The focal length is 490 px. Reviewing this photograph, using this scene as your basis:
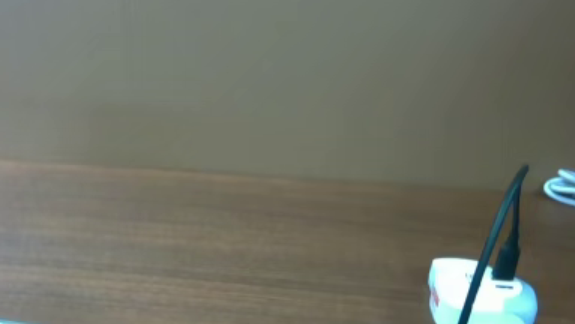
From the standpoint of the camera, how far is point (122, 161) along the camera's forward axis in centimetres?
64.8

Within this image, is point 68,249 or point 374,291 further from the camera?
point 68,249

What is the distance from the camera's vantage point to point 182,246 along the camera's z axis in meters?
0.474

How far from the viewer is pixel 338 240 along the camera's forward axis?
0.499 meters

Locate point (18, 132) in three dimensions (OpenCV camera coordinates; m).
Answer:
(-0.351, -0.038, 0.641)

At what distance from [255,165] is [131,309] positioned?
0.961 ft

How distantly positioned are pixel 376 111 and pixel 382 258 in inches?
8.18

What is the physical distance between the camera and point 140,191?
23.00 inches

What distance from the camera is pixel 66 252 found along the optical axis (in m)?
0.454

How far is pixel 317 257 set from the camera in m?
0.467

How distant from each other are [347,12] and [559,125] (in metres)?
0.296

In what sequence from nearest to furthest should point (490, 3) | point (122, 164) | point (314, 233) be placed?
point (314, 233)
point (490, 3)
point (122, 164)

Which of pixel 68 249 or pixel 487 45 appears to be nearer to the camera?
pixel 68 249

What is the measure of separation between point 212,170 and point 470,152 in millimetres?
334

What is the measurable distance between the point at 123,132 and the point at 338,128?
0.903 ft

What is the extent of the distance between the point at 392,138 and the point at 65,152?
0.428 meters

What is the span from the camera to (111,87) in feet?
2.008

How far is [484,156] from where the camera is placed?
24.36 inches

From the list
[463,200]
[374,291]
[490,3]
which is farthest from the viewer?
[463,200]

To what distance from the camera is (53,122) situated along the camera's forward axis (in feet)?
2.076

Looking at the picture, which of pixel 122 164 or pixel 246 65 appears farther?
pixel 122 164

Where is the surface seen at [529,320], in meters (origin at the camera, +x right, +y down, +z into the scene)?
(0.169, 0.111, 0.330)

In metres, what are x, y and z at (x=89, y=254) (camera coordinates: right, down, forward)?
(-0.187, 0.087, 0.456)
